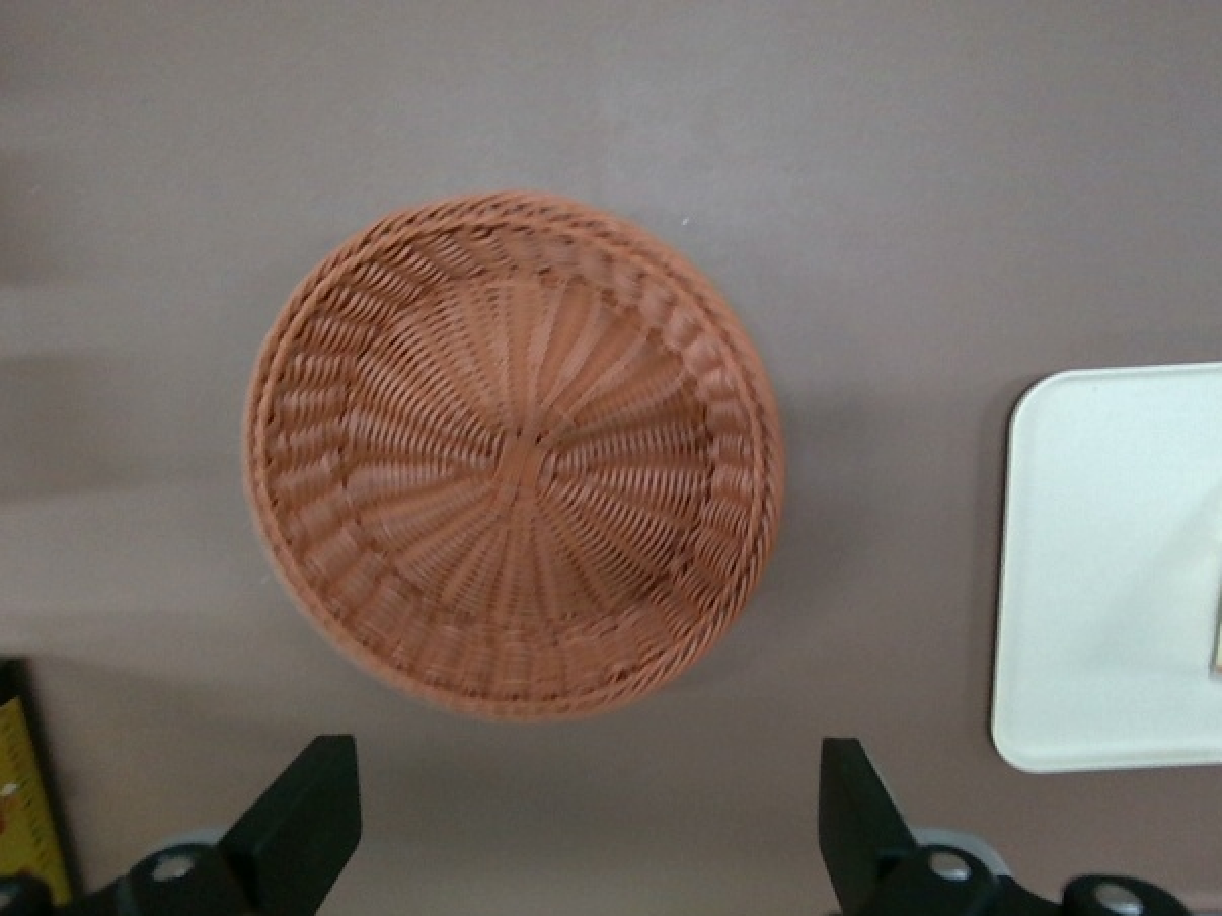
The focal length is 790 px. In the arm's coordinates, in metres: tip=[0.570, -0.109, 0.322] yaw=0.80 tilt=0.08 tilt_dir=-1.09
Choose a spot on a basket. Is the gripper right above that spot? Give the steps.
Basket: pixel (515, 446)
Going straight down, the gripper lands at: (643, 460)
Gap right in the image ~ -0.075 m
Gap up in the image ~ 0.010 m
Image right, in the arm's axes = (cos(yaw), sin(yaw)) = (cos(0.80), sin(0.80)) = (0.697, 0.717)
Image up, in the arm's axes = (-sin(yaw), cos(yaw)) = (-0.717, 0.697)
Move = gap right * image right + gap up * image up = -0.075 * (0.697, 0.717) + 0.010 * (-0.717, 0.697) = (-0.059, -0.047) m
Goal = tip + move = (0.570, -0.109) + (-0.059, -0.047) = (0.511, -0.156) m
Length of the move = sqrt((-0.059)**2 + (-0.047)**2) = 0.075 m
Lined up (within 0.02 m)? 0.075 >= 0.02, so no
